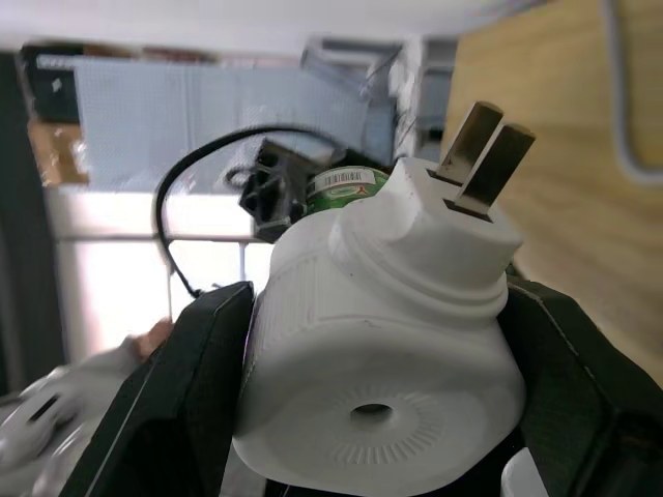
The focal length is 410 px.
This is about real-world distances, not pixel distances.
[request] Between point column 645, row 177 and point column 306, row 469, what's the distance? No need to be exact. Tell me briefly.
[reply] Around 0.30 m.
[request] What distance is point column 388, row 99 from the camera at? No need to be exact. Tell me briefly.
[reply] Close to 0.97 m.
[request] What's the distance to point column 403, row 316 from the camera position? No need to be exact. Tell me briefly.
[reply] Approximately 0.07 m.
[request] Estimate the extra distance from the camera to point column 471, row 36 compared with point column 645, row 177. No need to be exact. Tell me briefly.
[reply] by 0.26 m
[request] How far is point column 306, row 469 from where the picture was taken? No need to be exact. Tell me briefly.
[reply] Somewhere near 0.09 m.
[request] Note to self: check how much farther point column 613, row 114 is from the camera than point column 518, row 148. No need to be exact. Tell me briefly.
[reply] Estimated 0.22 m.
